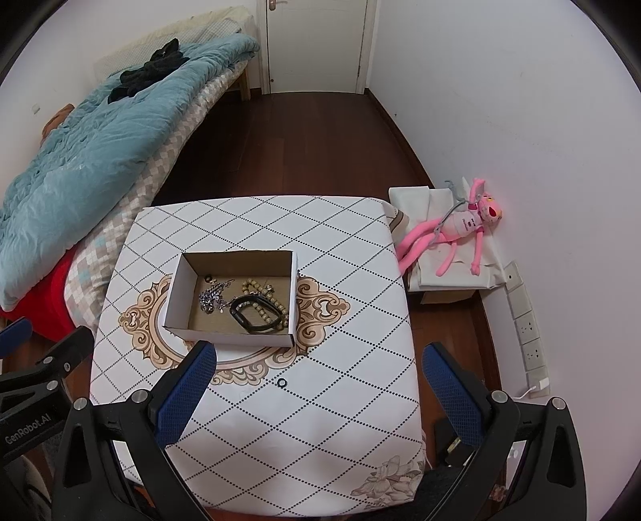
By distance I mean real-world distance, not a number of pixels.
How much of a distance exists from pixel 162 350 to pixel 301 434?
0.815 ft

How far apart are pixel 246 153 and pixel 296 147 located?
0.953ft

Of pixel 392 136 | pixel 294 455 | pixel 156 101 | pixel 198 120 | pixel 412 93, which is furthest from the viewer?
pixel 392 136

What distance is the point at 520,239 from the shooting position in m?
0.562

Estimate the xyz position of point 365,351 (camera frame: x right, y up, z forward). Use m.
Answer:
(0.068, -0.115, 0.342)

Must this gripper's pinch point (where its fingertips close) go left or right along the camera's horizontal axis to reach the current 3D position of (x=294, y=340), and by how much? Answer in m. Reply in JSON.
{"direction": "left", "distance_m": 0.032}

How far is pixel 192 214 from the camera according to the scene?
1.501ft

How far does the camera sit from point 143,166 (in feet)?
1.654

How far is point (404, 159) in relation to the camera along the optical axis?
4.330 ft

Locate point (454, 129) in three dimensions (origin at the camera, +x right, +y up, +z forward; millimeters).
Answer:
(570, 597, 791)

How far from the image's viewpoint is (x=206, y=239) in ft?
1.404

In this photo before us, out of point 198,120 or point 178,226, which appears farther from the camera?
point 198,120

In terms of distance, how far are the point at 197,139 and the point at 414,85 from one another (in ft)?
4.663

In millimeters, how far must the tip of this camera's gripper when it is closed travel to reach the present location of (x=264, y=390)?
232

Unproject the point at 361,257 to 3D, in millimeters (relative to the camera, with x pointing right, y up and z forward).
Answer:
(73, 27, 420)

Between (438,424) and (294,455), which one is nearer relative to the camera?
(294,455)

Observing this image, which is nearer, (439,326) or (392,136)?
(439,326)

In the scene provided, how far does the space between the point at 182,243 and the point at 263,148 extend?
1109 millimetres

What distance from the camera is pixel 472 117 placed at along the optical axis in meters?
0.660

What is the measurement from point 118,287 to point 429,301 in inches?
33.95

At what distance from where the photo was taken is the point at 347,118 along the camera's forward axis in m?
1.543

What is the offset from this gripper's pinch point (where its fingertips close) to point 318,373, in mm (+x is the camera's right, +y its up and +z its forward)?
(-1, -104, 196)

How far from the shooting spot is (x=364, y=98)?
5.896 feet

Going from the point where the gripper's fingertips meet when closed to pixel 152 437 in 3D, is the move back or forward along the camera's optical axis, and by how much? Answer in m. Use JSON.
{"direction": "back", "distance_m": 0.083}

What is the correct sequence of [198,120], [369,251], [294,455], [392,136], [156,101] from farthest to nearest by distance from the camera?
[392,136] > [198,120] > [156,101] > [369,251] > [294,455]

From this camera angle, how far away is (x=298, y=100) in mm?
1694

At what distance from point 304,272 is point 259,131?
1420 mm
